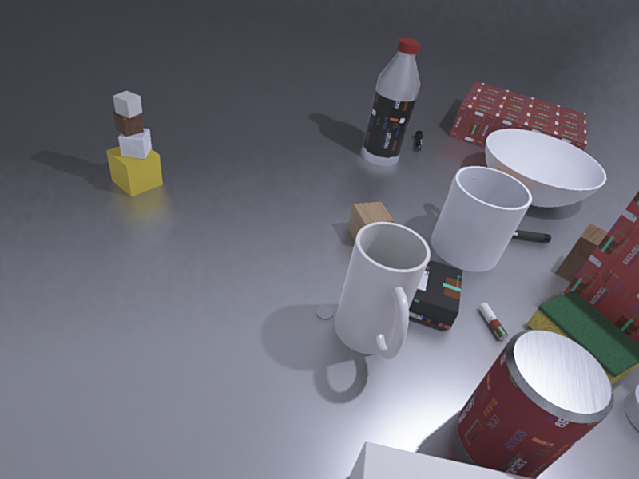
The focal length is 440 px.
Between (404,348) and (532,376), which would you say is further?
(404,348)

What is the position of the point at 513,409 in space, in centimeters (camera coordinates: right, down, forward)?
(13.5, 11.8, 30.4)

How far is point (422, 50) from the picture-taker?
1238mm

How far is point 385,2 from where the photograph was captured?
165.1 cm

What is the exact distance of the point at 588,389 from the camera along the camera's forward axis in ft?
0.970

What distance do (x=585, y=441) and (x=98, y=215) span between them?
1.830ft

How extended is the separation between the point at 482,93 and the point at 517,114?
9.1 centimetres

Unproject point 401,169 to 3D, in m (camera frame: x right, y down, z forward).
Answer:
(0.133, -0.113, 0.708)

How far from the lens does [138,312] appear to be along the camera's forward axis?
42.4cm

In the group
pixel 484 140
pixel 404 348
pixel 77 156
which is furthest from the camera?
pixel 484 140

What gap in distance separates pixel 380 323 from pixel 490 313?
15.4 centimetres

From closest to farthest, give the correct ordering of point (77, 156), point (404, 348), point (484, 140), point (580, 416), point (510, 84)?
point (580, 416)
point (404, 348)
point (77, 156)
point (484, 140)
point (510, 84)

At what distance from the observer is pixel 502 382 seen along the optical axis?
311mm

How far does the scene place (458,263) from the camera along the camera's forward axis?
1.767 feet

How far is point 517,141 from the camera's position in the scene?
74.4cm

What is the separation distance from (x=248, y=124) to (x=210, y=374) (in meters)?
0.487

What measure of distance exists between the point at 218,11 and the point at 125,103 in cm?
89.6

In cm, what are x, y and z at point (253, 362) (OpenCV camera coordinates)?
(-6.0, 11.3, 40.0)

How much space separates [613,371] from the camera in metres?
0.410

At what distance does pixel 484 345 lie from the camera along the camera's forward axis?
45.4 cm

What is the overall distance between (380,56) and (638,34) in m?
1.486

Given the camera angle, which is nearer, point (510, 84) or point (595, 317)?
point (595, 317)
